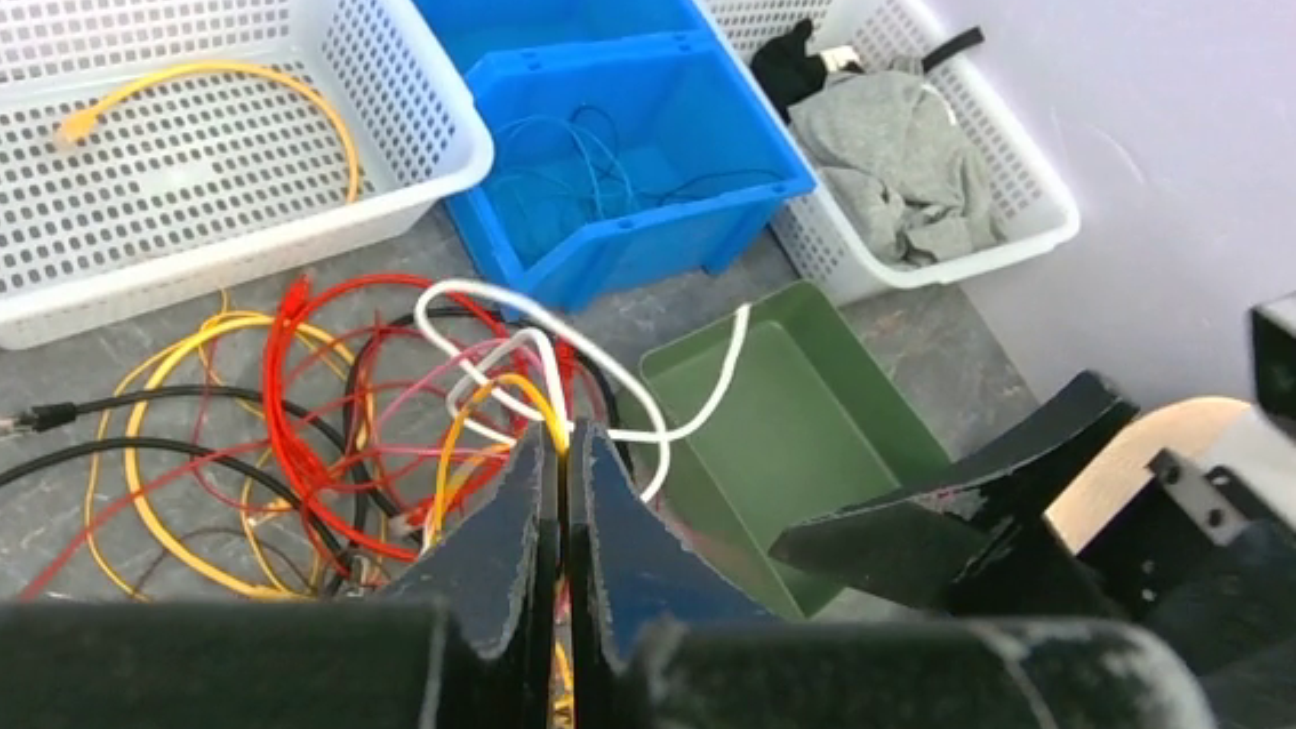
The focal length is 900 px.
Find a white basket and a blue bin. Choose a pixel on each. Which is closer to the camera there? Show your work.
White basket: at (206, 186), depth ~ 62.3 cm
Blue bin: at (643, 163), depth ~ 77.2 cm
Depths: 62.3 < 77.2
Answer: white basket
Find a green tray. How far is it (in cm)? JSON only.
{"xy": [810, 433], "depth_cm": 68.7}
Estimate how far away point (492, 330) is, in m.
0.642
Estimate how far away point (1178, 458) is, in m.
0.273
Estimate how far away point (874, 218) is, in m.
0.720
